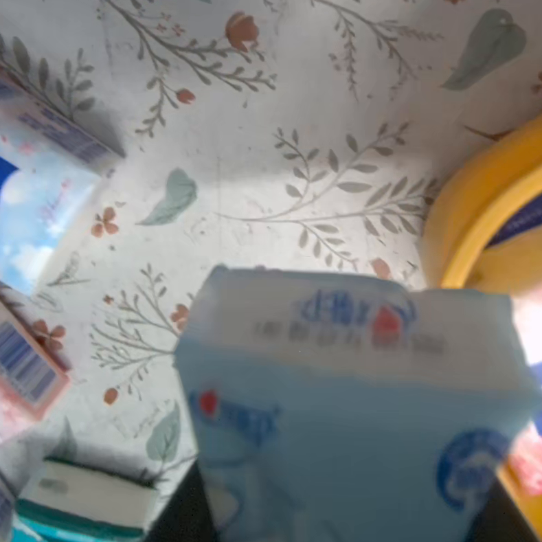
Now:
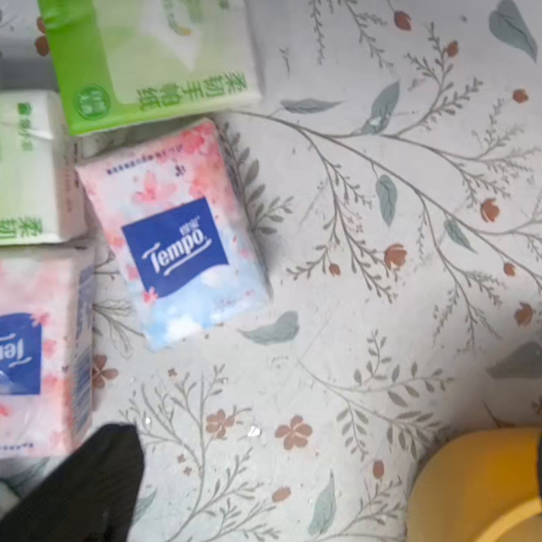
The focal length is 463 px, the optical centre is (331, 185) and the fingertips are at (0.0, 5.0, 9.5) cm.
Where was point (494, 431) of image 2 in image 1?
[486, 150]
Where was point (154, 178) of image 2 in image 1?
out of view
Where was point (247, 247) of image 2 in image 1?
[29, 138]
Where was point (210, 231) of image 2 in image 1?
out of view
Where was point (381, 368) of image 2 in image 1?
[313, 166]
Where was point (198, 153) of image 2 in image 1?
out of view
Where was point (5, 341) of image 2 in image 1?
out of view
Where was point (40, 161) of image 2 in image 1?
out of view
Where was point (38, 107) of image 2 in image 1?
out of view
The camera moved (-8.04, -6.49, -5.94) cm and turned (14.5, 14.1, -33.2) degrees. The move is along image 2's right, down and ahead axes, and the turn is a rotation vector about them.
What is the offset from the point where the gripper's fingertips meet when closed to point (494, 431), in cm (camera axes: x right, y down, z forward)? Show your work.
In image 1: (486, 150)
Lens distortion: small
Corrected for the turn = (486, 150) rotated by (-14.5, -14.1, 33.2) degrees = (336, 319)
Parallax in x = 336 - 494 = -158 px
Pixels from centre = 336 - 331 = 5 px
Depth = (focal length * move right - pixels from centre * move ahead) / parallax = (463 * (-8.04) - 5 * (-5.94)) / (-158) = (-3722.52 - (-29.7)) / (-158) = -3692.82 / (-158) = 23.4 cm
Right of the camera ~ 8.3 cm
Down from the camera ~ 11.7 cm
Offset = (right, down, depth) - fingertips = (8.3, 11.7, 23.4) - (0.0, 5.0, 9.5) = (8.3, 6.7, 13.9) cm
Between the fingers? no
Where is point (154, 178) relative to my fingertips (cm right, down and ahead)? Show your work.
In image 1: out of view, so can't triangulate
Depth ~ 17.4 cm
Right of the camera = (x - centre x) * depth / focal length = (154 - 331) * 17.4 / 463 = -6.7 cm
Down from the camera = (y - centre y) * depth / focal length = (178 - 185) * 17.4 / 463 = -0.3 cm
Offset = (right, down, depth) - fingertips = (-6.7, -0.3, 17.4) - (0.0, 5.0, 9.5) = (-6.7, -5.3, 7.9) cm
Between the fingers? no
